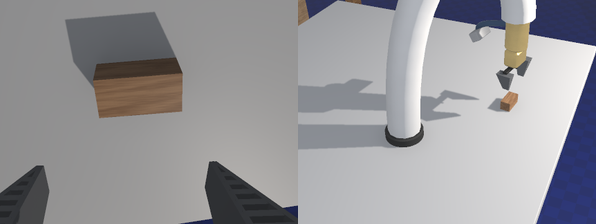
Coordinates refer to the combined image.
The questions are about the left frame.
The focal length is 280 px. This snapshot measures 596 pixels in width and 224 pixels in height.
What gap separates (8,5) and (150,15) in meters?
0.081

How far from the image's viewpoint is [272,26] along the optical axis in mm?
175

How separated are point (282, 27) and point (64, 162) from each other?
0.584 feet

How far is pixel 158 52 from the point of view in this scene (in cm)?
17.8

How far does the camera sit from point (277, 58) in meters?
0.186

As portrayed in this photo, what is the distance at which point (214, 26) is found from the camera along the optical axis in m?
0.172

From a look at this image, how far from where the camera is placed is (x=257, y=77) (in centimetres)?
19.3

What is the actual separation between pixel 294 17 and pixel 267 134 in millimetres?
86

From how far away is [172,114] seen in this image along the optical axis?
0.203 meters

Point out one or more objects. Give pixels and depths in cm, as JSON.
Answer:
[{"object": "block", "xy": [138, 88], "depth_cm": 16.3}]

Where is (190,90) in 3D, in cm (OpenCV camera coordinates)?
(2.8, -1.4, 19.4)

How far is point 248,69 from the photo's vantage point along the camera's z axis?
18.9 cm

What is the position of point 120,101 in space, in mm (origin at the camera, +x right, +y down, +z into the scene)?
(-17, -6, 167)

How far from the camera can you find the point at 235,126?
21.3 cm

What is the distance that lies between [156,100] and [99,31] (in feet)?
0.174
